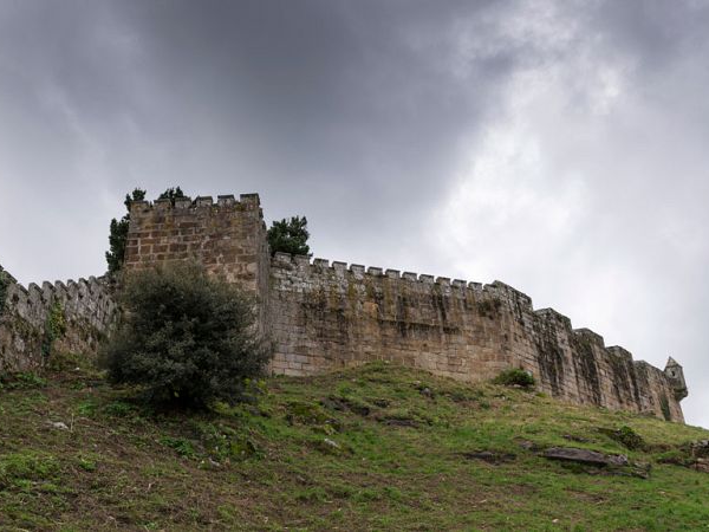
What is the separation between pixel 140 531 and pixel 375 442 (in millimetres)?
8615

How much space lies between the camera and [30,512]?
9583 millimetres

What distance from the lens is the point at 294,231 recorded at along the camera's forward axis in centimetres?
3653

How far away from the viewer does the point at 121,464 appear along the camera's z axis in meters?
12.1

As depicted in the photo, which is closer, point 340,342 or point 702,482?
point 702,482

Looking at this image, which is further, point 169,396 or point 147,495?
point 169,396

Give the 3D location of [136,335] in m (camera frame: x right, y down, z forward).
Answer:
(-4.17, 1.32, 15.49)

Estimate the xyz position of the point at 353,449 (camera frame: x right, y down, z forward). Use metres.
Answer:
(-0.01, 3.85, 17.03)

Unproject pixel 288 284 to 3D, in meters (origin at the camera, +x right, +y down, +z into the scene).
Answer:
(-2.29, 0.64, 28.35)

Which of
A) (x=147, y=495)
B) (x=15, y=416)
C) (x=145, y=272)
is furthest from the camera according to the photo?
(x=145, y=272)

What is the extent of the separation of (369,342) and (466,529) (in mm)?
16269

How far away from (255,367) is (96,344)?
311 inches

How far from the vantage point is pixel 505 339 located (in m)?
31.4

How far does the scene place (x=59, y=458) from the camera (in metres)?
11.6

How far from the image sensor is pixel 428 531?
12.5 meters

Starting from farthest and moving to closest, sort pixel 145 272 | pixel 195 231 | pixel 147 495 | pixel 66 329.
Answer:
pixel 195 231, pixel 66 329, pixel 145 272, pixel 147 495

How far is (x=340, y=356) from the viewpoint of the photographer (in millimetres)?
28043

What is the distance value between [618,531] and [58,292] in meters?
14.0

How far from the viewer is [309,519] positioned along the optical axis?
12179mm

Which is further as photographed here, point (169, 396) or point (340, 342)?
point (340, 342)

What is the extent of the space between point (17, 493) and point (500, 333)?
923 inches

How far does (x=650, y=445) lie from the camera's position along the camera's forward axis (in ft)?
69.0

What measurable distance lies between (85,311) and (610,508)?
13971mm
